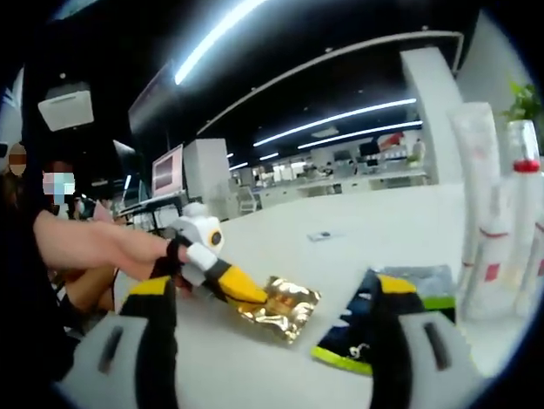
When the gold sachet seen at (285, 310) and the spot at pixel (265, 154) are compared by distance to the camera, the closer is the gold sachet seen at (285, 310).
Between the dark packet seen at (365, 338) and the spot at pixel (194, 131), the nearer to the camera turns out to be the dark packet seen at (365, 338).
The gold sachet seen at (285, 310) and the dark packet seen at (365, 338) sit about 0.08 meters from each other.
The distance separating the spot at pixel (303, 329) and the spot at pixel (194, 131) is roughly 5.07 meters.
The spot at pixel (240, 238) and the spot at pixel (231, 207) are 3.64 meters apart.
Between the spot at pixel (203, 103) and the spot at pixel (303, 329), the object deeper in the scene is the spot at pixel (203, 103).
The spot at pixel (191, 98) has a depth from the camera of 2.77 meters.
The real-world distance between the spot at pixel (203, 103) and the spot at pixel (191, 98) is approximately 0.32 meters.
